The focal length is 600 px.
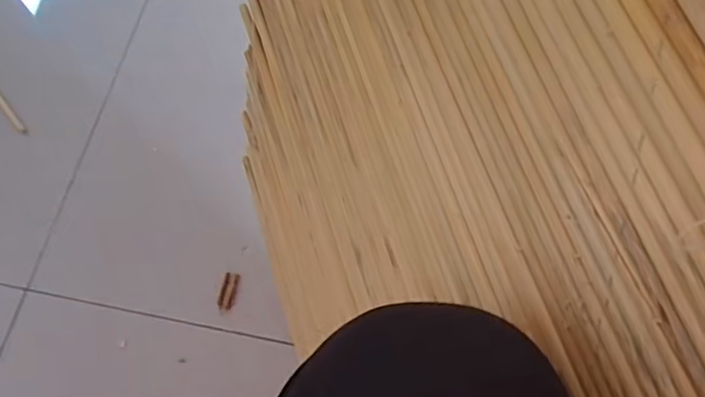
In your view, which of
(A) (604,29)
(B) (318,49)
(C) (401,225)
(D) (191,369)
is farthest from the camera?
(D) (191,369)

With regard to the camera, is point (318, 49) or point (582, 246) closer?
point (582, 246)

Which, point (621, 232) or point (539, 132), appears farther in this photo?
point (539, 132)

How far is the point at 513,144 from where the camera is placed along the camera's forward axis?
10.71 inches

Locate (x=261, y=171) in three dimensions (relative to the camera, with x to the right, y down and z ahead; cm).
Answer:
(-9.1, -2.7, 60.4)

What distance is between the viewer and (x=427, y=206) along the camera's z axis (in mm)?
348

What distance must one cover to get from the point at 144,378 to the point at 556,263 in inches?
19.36

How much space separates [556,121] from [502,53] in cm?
4.3

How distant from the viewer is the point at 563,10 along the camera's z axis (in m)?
0.233

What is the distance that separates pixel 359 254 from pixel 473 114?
0.176 metres

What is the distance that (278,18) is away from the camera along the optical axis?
20.36 inches

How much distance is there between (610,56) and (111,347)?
55.8cm

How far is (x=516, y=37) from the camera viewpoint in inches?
10.17

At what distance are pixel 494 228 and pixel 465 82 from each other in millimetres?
73

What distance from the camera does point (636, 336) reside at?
0.229m

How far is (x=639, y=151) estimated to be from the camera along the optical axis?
0.699ft

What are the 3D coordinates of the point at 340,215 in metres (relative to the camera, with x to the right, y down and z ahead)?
(-0.009, 0.013, 0.462)

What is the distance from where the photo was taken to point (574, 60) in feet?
0.764

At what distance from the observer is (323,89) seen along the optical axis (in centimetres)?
45.4

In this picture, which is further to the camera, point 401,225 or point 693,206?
point 401,225

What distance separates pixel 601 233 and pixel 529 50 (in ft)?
0.265

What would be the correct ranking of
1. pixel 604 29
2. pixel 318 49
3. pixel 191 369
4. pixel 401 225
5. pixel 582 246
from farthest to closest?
1. pixel 191 369
2. pixel 318 49
3. pixel 401 225
4. pixel 582 246
5. pixel 604 29

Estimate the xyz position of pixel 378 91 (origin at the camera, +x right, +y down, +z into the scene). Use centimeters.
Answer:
(1.6, -6.7, 37.9)
